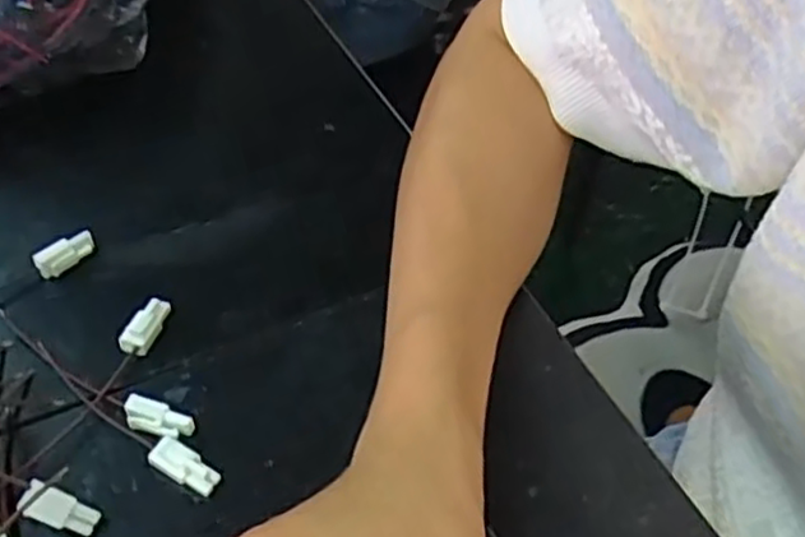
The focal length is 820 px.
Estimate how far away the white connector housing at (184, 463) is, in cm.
28.9
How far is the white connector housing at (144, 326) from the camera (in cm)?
32.7
